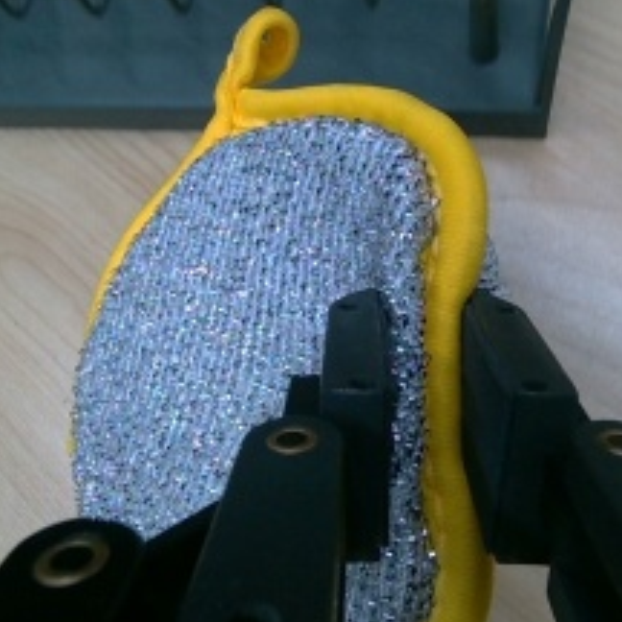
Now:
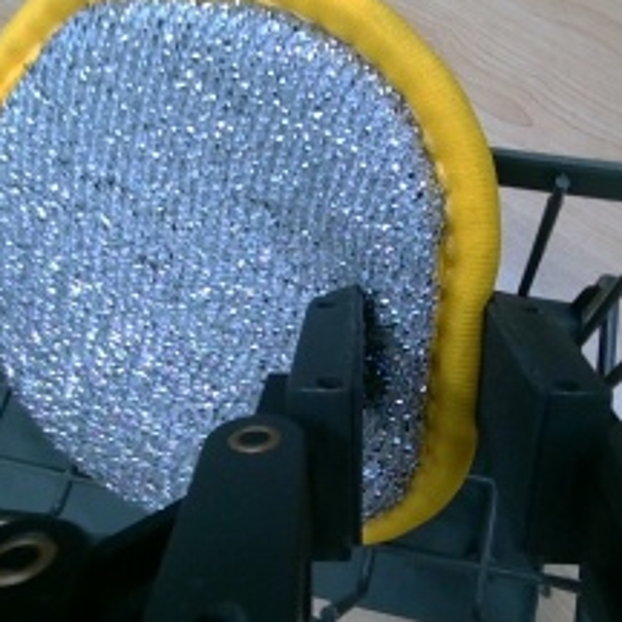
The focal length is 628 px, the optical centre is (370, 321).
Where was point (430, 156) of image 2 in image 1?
moved
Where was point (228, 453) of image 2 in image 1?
on the gripper
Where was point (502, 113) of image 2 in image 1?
out of view
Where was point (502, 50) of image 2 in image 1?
out of view
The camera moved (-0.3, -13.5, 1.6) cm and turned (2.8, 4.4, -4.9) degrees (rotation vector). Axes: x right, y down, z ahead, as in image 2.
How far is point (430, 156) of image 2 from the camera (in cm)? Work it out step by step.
Same point in image 1: it moved, so can't triangulate
Depth by eye: about 9.2 cm
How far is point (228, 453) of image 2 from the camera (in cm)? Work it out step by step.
Same point in image 1: it moves with the camera, so can't triangulate
Depth by eye: about 6.7 cm
